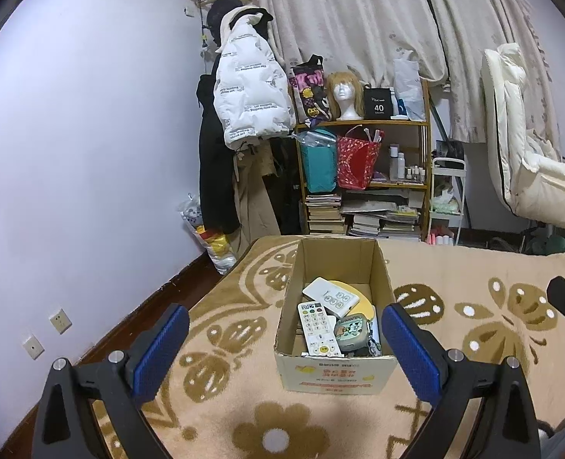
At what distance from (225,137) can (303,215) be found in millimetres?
643

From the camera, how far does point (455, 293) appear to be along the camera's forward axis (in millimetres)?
380

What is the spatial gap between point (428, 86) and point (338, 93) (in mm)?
546

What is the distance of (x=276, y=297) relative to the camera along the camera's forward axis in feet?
1.58

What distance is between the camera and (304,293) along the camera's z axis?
1.417 ft

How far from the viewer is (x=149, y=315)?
3.398 ft

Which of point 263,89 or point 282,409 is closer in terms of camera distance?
point 282,409

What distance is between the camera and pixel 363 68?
1.03m

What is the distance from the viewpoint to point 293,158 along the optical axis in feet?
4.36

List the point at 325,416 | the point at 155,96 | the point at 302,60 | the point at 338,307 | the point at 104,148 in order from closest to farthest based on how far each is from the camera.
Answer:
the point at 325,416
the point at 338,307
the point at 104,148
the point at 155,96
the point at 302,60

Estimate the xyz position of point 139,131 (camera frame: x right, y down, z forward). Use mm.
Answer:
(-694, -481, 929)

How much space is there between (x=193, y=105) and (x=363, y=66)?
100.0cm

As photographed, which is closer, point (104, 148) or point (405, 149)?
point (104, 148)

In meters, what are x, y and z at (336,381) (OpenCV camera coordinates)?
(0.065, 0.184, 0.240)

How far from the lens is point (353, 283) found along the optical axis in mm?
463

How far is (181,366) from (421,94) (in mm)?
1340

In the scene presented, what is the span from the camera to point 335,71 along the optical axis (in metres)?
1.09

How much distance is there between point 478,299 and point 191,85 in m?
1.60

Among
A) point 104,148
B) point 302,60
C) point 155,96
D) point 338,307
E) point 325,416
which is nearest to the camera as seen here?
point 325,416

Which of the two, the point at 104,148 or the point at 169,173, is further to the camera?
the point at 169,173

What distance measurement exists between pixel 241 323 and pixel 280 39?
146.5 centimetres

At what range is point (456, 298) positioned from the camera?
0.37 m

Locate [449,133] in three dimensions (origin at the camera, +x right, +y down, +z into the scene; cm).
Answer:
(97.1, -57.2, 103.9)
